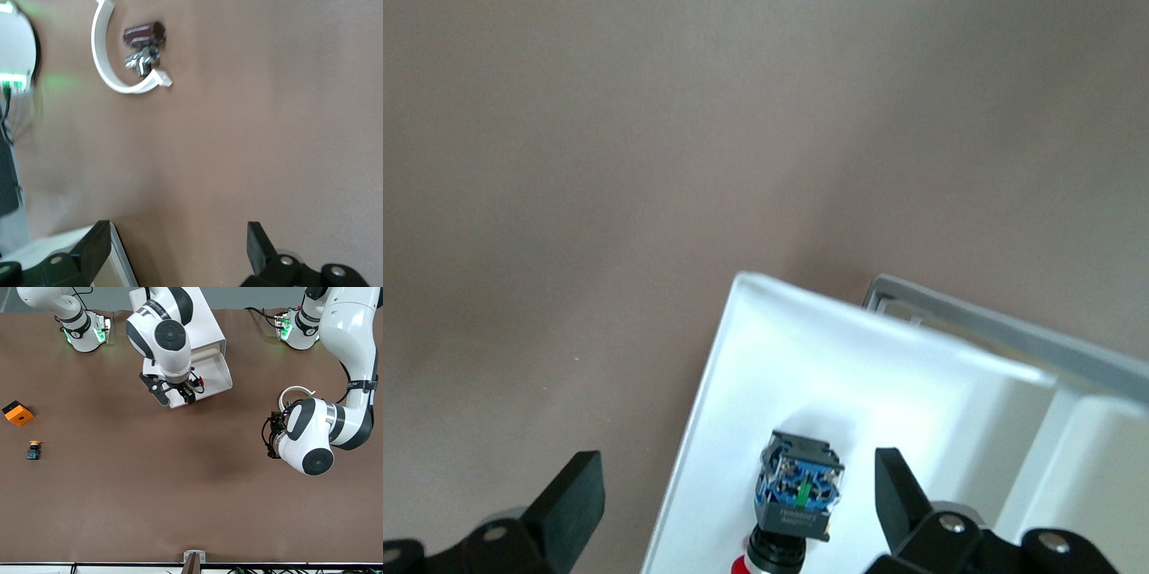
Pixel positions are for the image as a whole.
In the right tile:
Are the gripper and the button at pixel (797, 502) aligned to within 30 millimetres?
Nope

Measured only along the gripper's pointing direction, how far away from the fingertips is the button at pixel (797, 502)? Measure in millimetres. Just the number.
51

